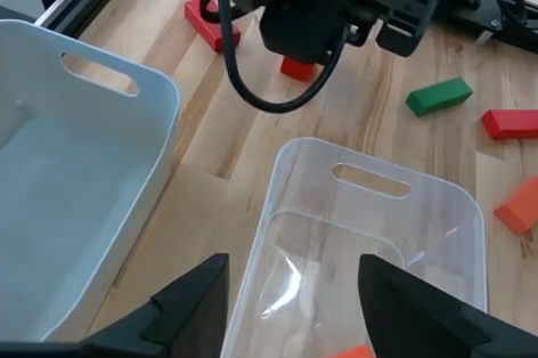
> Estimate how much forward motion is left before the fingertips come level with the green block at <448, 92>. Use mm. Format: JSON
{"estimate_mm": 310}
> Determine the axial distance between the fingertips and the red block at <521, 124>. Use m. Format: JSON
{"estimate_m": 0.297}
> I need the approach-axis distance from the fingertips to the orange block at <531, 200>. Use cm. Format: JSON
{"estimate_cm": 22.6}
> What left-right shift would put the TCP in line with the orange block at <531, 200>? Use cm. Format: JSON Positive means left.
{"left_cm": -23.4}
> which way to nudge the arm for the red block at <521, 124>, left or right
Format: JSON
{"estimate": "right"}
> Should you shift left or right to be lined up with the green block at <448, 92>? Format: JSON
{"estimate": "right"}
